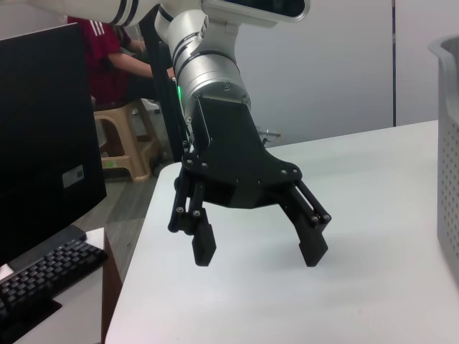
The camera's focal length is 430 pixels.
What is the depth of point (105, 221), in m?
2.055
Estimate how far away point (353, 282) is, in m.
0.403
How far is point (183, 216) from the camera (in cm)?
30.7
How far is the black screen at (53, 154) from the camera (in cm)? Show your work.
Real span: about 36.0 cm
Edges: (53, 29), (53, 234)
Span in pixels = 234 - 29 = 205 px
Depth = focal length * real span / span in pixels = 430 * 36.0 / 205 = 75.5 cm
